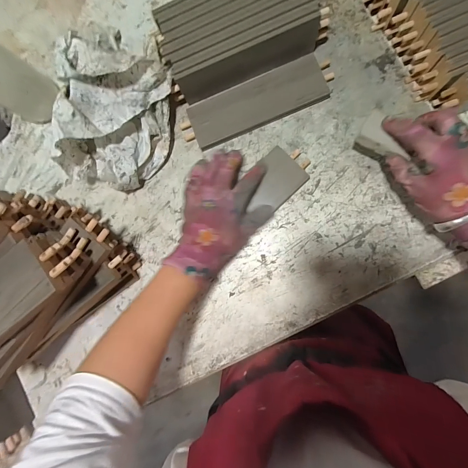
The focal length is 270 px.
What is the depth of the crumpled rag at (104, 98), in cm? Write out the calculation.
Endpoints: (116, 29), (116, 190)
Real span ≈ 22.3 cm
Span in pixels = 190 - 29 = 161 px
Depth = focal length · real span / span in pixels = 270 · 22.3 / 161 = 37.4 cm
